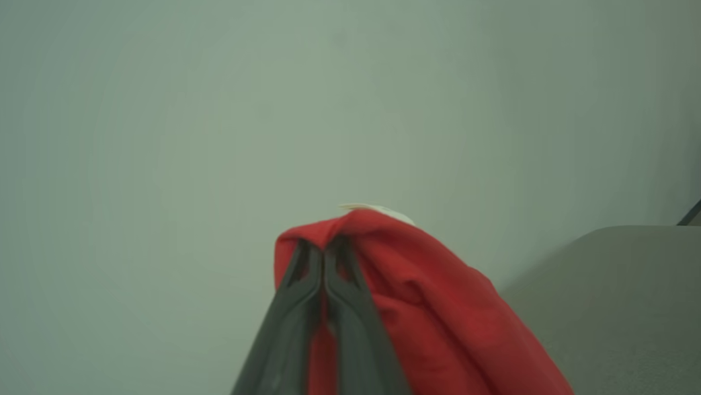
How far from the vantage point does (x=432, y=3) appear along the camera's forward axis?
0.559 meters

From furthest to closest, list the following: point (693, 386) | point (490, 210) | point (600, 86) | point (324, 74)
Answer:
point (600, 86) > point (490, 210) > point (324, 74) > point (693, 386)

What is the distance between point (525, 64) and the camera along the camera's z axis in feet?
2.119

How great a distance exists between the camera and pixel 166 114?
1.351 feet

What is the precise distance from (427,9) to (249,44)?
29.1 centimetres

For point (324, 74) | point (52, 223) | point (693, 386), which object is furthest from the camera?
point (324, 74)

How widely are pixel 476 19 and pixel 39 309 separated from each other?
2.489 ft

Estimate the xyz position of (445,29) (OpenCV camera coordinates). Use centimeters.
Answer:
(15.4, -27.1, 57.2)

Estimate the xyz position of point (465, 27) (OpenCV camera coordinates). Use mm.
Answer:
(191, -283, 587)

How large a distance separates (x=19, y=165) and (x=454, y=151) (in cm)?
60.1

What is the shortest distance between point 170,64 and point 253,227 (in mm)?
226

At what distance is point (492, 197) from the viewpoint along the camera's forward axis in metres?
0.633

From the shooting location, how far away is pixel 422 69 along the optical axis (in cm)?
55.8

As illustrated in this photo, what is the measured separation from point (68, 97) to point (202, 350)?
0.351m

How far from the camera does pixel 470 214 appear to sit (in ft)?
2.014

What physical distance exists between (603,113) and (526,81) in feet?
0.976

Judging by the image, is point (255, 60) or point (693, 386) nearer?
point (693, 386)

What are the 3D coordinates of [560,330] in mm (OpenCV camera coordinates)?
(298, 187, 459)

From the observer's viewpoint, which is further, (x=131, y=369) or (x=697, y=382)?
(x=131, y=369)

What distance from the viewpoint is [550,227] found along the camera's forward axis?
69.9 centimetres

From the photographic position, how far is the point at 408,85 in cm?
55.0

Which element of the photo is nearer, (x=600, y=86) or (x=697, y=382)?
(x=697, y=382)

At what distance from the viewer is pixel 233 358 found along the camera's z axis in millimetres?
451
